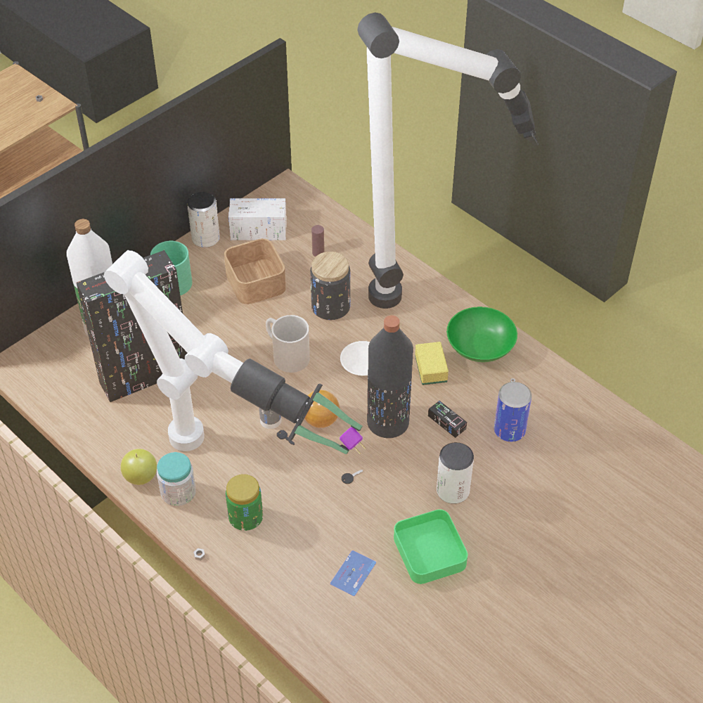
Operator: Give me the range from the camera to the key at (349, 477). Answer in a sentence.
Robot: The scene depth at the key at (349, 477) is 8.5 ft.
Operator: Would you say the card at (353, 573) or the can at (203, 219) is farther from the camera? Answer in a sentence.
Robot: Between the card at (353, 573) and the can at (203, 219), the greater distance from the camera belongs to the can.
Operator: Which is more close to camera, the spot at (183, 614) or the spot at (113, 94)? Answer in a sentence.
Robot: The nearer to the camera, of the spot at (183, 614) and the spot at (113, 94), is the spot at (183, 614).
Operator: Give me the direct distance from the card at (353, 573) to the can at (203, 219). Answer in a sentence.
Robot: The card at (353, 573) and the can at (203, 219) sit about 3.1 ft from each other.
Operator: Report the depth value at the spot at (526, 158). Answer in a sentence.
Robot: The spot at (526, 158) is at a depth of 12.4 ft.
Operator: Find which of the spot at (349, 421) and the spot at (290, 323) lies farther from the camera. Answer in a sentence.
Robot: Between the spot at (349, 421) and the spot at (290, 323), the more distant from the lens is the spot at (290, 323).
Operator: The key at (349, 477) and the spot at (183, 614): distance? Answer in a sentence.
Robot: The straight-line distance between the key at (349, 477) and the spot at (183, 614) is 1.7 ft.
